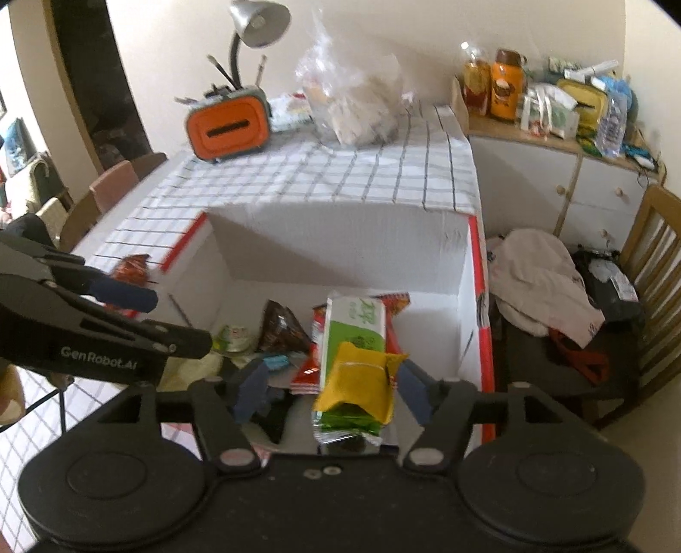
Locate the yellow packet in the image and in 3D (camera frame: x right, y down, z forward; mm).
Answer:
(357, 381), at (11, 67, 200)

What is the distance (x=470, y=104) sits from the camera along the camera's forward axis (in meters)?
0.69

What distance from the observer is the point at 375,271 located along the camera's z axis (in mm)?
338

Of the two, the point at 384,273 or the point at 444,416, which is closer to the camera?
the point at 444,416

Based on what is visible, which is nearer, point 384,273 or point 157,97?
point 384,273

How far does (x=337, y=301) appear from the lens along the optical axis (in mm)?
262

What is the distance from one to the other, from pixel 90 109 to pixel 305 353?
3705 mm

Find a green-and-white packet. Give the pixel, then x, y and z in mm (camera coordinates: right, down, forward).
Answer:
[353, 329], at (10, 41, 246)

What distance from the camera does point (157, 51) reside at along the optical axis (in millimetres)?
870

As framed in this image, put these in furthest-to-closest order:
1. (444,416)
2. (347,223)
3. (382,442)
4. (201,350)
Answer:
(347,223) → (382,442) → (201,350) → (444,416)

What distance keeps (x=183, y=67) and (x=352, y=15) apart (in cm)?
65.6

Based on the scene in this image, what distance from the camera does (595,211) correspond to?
636 mm

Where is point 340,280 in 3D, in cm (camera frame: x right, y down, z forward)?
(0.0, 0.4, 35.8)

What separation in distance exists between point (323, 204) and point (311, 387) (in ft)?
0.55

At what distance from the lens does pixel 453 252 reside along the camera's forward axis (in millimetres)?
297

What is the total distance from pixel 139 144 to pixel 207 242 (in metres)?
3.47

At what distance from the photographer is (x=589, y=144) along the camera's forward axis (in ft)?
1.86

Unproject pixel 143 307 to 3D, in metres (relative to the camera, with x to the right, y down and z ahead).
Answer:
(-0.140, 0.021, 0.198)

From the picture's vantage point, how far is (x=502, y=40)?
652 millimetres
